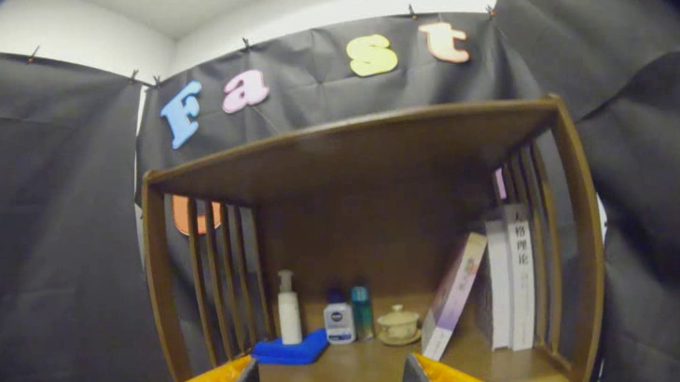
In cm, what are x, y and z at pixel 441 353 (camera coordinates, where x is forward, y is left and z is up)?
(39.2, -16.7, -29.1)

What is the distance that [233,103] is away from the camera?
117.8 centimetres

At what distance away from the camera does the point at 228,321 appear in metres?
0.479

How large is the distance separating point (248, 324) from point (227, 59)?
4.558 feet

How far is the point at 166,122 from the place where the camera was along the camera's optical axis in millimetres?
1267

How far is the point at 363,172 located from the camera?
0.517 m

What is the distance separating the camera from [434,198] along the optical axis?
61.1cm

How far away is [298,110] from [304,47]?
0.404 m

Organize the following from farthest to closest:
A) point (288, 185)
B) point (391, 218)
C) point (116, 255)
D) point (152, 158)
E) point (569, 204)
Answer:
point (152, 158) > point (116, 255) > point (569, 204) > point (391, 218) > point (288, 185)

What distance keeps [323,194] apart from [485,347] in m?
0.479

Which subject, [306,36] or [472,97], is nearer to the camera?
[472,97]

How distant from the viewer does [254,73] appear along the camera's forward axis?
1207mm

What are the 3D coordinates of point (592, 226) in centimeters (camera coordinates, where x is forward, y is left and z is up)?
(21.8, -25.3, -2.5)

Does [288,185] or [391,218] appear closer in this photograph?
[288,185]

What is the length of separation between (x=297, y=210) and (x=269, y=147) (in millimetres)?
351

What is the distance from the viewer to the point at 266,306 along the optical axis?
61.0cm

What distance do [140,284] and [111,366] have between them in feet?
1.375

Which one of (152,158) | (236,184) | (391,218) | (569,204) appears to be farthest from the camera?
(152,158)

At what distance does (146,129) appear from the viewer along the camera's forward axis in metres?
1.245

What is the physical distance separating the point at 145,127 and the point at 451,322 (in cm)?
155.9

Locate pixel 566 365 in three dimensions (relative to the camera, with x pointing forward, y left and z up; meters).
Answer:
(0.242, -0.312, -0.246)

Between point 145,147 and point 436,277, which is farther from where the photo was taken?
point 145,147

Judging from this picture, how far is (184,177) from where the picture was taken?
0.380 metres
